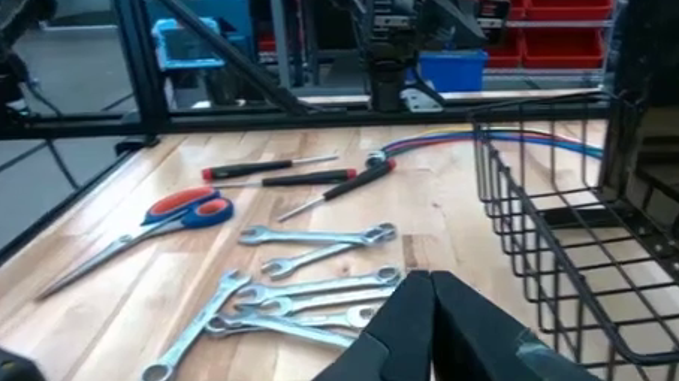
Question: Does the spot at (428,30) appear closer to the camera than the spot at (223,244) in this picture?
Answer: No

Question: Quick one: depth of the spot at (406,0)?
Answer: From the viewpoint of this photo, the spot at (406,0) is 0.537 m away.

Question: How much distance lies between the spot at (474,320) and the spot at (570,190), point to point?
Answer: A string stretched from the spot at (474,320) to the spot at (570,190) would measure 0.486 m.

Question: Depth of the spot at (441,211) from the viewer?
Answer: From the lens, the spot at (441,211) is about 0.487 m away.

